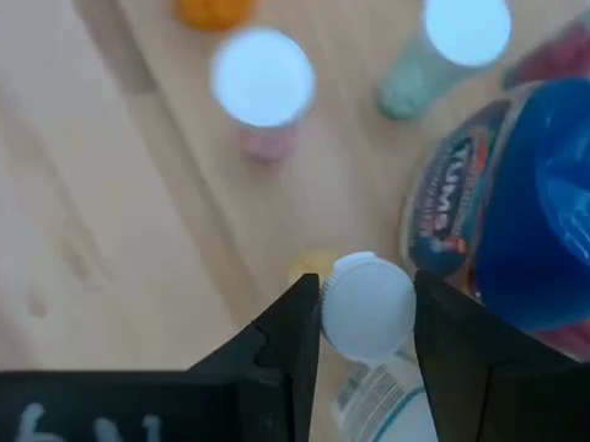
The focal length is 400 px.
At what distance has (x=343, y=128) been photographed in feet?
0.56

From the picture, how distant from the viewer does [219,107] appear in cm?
16.9

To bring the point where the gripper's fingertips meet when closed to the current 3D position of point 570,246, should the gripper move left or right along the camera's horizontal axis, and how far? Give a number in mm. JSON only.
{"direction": "right", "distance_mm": 42}

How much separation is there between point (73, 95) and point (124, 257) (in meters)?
0.09

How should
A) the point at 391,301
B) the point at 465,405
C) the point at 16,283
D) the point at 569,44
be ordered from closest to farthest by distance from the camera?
the point at 465,405
the point at 391,301
the point at 569,44
the point at 16,283

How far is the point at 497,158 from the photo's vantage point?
0.10m

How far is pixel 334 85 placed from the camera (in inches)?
6.76

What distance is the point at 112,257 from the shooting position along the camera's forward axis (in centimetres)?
20.7

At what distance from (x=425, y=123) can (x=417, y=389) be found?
0.11 m

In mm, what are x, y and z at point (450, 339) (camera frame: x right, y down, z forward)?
(30, 23, 73)

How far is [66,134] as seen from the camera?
209mm

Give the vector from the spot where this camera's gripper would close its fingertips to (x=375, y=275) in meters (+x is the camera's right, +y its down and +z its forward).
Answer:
(0.002, -0.005, -0.008)

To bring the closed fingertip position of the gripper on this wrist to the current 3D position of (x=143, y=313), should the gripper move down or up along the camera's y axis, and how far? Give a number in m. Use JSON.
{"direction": "down", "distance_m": 0.028}

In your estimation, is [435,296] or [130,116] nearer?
[435,296]

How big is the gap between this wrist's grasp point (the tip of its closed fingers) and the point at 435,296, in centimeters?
2.6

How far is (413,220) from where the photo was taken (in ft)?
0.48

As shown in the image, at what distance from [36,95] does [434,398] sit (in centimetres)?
22.8

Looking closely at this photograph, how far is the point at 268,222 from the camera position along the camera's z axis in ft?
0.55

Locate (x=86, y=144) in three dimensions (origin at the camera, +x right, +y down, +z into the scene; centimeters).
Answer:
(-10.6, -3.9, 21.0)

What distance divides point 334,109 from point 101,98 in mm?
124

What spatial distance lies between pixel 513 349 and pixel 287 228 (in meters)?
0.11

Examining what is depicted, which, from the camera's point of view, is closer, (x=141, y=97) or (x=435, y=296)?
(x=435, y=296)

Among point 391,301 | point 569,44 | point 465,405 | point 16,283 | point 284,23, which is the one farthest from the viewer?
point 16,283

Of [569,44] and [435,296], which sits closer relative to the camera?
[435,296]

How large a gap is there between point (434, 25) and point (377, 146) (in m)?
0.06

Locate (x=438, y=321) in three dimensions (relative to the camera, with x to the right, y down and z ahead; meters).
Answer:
(0.030, 0.021, 0.080)

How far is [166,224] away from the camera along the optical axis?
21.0 centimetres
